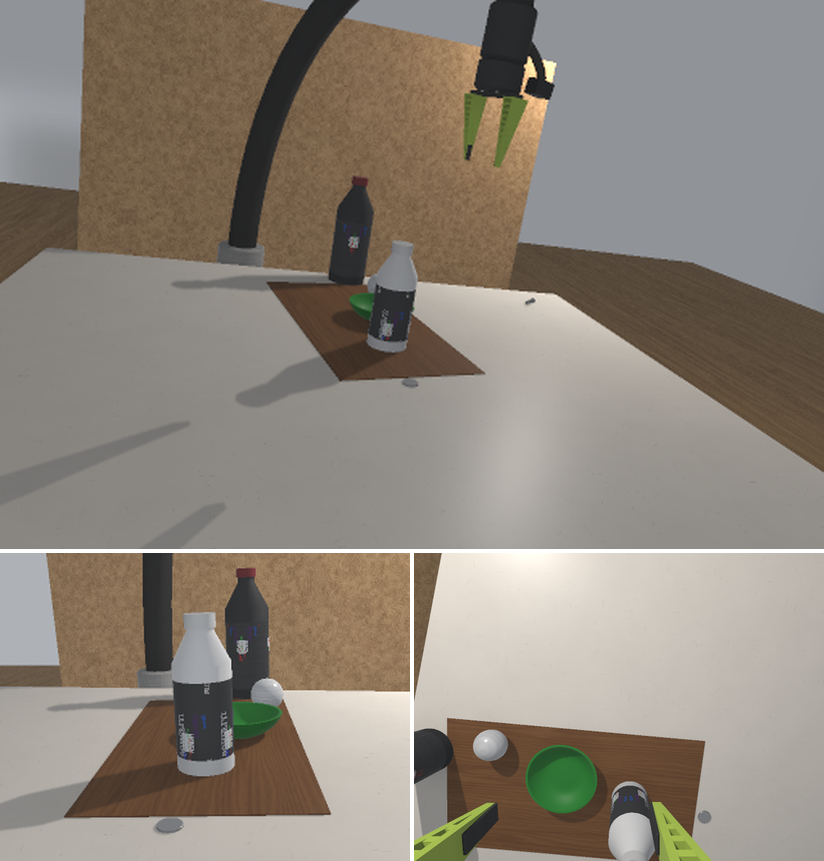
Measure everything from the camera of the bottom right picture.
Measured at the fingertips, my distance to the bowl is 29.3 cm.
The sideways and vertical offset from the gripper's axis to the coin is 15.2 cm right and 15.6 cm down.
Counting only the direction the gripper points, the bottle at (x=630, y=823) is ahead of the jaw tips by 16.5 cm.
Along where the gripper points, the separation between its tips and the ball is 22.7 cm.
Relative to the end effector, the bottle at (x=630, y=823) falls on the right.
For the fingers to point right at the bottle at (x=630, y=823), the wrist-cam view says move down.
